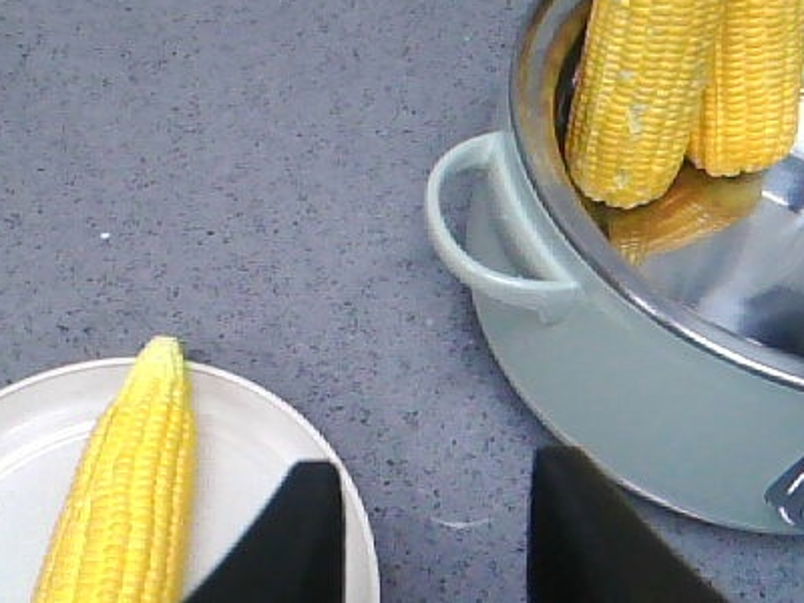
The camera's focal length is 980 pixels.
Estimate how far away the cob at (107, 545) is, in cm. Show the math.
Actual size ≈ 4.5 cm
Edges: (54, 528), (182, 571)
Size in the image = √((182 − 54)² + (571 − 528)²) = 135 px
Depth = focal length × actual size / size in the image = 980 × 4.5 / 135 = 32.7 cm
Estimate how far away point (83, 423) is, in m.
0.406
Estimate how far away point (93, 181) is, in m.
0.484
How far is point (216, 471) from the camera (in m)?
0.400
